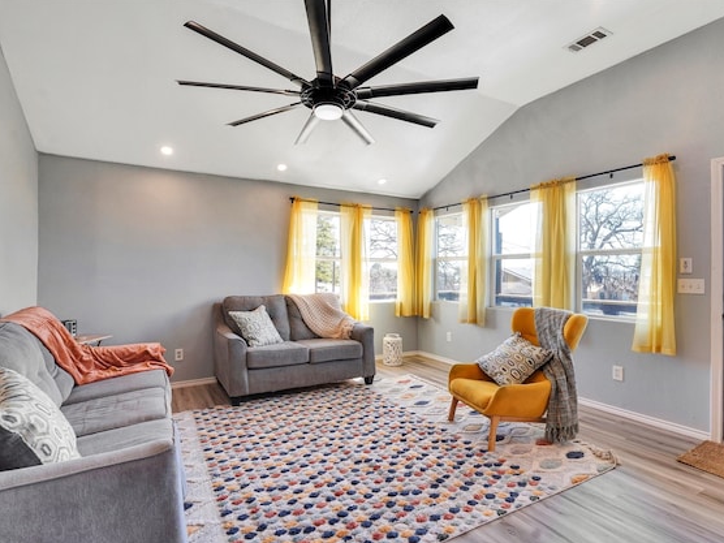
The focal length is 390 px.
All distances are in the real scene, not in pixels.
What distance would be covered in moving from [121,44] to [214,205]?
6.04ft

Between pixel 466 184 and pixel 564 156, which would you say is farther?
pixel 466 184

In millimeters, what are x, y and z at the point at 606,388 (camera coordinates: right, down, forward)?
(2191, 1054, 3518)

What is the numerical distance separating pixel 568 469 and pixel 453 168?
3.79 metres

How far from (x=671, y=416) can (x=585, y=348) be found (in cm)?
79

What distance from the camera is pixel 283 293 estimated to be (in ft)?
15.5

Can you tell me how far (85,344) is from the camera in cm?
299

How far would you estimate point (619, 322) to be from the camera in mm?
3447

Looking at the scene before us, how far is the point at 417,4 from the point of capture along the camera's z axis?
2551mm

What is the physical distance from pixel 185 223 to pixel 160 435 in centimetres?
297

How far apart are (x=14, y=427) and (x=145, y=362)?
1.91 m

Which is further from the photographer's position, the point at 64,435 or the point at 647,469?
the point at 647,469

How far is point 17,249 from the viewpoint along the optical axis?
2.92m

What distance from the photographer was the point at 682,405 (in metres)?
3.04

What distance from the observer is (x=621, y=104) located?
3.42 metres

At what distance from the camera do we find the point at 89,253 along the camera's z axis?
377cm

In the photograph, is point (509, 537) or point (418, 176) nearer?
point (509, 537)

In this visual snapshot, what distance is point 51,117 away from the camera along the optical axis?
10.6 feet

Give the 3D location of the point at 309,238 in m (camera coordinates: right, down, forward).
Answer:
(-0.67, -0.41, 4.84)

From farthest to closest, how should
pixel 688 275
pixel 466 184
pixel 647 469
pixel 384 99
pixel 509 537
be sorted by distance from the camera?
1. pixel 466 184
2. pixel 384 99
3. pixel 688 275
4. pixel 647 469
5. pixel 509 537

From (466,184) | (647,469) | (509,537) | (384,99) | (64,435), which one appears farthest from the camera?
(466,184)

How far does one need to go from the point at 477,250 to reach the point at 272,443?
3181 mm

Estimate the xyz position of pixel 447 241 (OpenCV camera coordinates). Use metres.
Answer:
(1.20, -0.42, 5.50)
